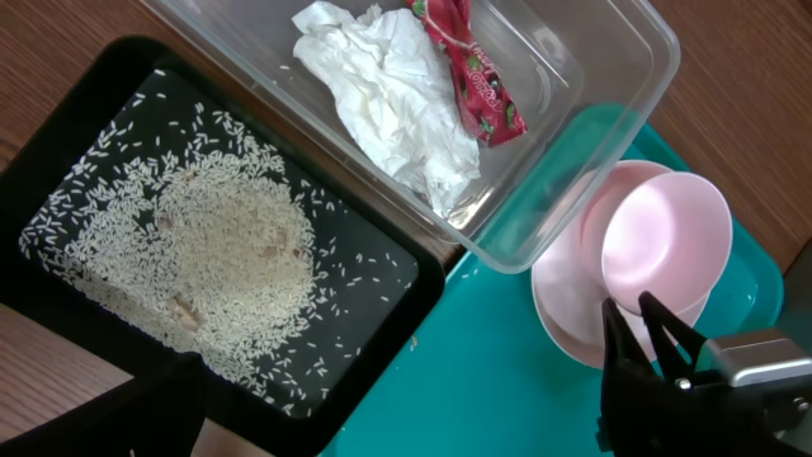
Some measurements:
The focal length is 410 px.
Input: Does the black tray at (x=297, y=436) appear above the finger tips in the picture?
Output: no
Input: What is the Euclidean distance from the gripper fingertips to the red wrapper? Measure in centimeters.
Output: 23.2 cm
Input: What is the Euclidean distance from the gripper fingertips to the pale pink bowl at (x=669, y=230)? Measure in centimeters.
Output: 35.0 cm
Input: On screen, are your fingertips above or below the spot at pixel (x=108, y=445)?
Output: above
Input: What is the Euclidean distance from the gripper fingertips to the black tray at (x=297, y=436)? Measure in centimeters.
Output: 28.4 cm
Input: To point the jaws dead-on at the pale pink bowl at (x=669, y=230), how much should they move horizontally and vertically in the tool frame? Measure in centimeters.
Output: 22.9 cm right and 8.6 cm down
